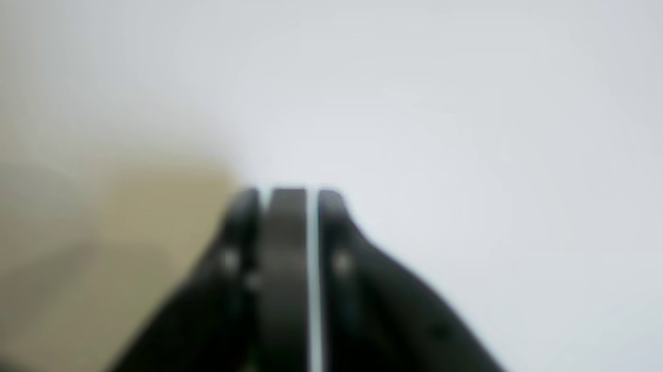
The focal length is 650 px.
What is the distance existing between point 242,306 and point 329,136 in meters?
0.08

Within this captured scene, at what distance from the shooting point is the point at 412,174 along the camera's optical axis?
170 millimetres

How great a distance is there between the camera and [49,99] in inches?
5.69

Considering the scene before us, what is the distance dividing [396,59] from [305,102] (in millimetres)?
26

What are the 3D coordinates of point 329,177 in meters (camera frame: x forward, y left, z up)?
(0.163, 0.001, 0.002)

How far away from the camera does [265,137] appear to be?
0.16 m

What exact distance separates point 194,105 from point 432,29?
6.3cm

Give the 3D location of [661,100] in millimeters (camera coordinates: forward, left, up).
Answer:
(192, -93, 23)

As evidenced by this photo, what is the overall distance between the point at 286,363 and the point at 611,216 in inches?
5.17

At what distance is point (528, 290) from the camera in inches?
7.15

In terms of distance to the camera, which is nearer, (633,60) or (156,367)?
(156,367)

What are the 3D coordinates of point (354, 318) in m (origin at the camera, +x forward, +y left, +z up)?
(0.090, -0.003, -0.019)

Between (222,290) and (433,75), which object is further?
(433,75)

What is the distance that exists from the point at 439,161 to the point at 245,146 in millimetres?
52

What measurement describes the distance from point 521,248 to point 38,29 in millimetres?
133

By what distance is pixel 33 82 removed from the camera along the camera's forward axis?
0.472ft

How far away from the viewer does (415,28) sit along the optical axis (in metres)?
0.17

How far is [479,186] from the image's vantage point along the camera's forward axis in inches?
6.93

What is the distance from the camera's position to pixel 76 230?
147 millimetres

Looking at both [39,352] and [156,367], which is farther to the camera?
[39,352]

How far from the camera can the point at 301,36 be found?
0.531ft
